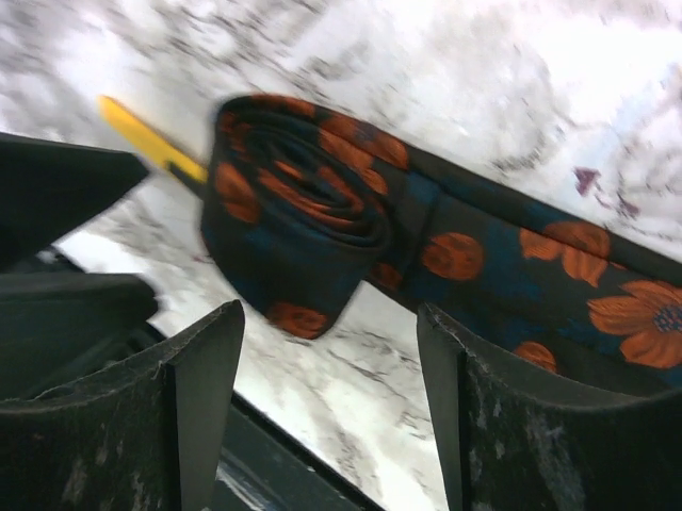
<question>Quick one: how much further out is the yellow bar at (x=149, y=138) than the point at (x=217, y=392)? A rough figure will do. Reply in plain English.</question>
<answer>Around 11 centimetres, I think.</answer>
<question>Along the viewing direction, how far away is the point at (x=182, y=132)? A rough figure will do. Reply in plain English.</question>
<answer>That's 22 centimetres.</answer>
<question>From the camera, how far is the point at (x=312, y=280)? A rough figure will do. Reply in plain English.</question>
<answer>Estimated at 15 centimetres.</answer>
